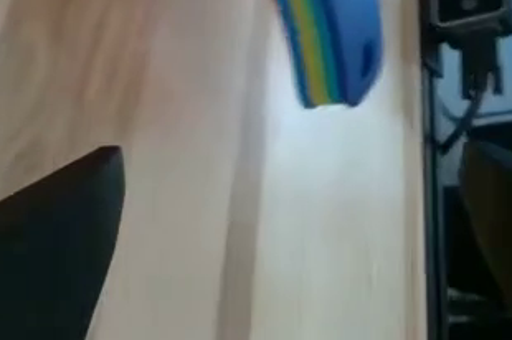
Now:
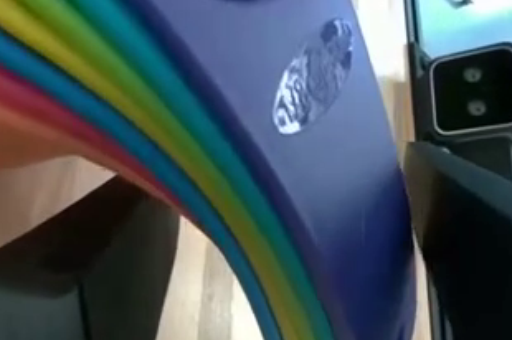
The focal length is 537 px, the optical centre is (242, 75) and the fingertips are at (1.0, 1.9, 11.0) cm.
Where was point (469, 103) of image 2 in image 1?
out of view
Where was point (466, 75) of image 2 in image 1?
out of view
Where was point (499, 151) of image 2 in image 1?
[487, 40]
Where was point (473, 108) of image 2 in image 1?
[466, 3]
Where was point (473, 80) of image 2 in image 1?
out of view
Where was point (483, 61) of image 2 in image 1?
out of view
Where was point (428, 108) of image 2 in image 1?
[431, 7]
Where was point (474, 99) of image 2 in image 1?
out of view
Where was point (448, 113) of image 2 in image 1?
[446, 8]
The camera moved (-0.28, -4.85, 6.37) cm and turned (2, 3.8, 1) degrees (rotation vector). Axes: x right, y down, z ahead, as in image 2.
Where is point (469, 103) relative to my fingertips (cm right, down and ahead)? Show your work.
In image 1: out of view, so can't triangulate
Depth ≈ 26.6 cm
Right of the camera = (x - centre x) × depth / focal length = (469 - 242) × 26.6 / 537 = 11.2 cm
Down from the camera = (y - centre y) × depth / focal length = (103 - 75) × 26.6 / 537 = 1.4 cm
From the fingertips = (right, down, depth) - fingertips = (11.2, 1.4, 26.6) - (1.0, 1.9, 11.0) = (10.2, -0.5, 15.6) cm
Is that point where the fingertips would close? no
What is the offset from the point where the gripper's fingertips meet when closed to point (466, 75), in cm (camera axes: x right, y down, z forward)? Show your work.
In image 1: out of view, so can't triangulate
Depth ≈ 27.3 cm
Right of the camera = (x - centre x) × depth / focal length = (466 - 242) × 27.3 / 537 = 11.4 cm
Down from the camera = (y - centre y) × depth / focal length = (75 - 75) × 27.3 / 537 = 0.0 cm
From the fingertips = (right, down, depth) - fingertips = (11.4, 0.0, 27.3) - (1.0, 1.9, 11.0) = (10.4, -1.9, 16.3) cm
Is that point where the fingertips would close? no
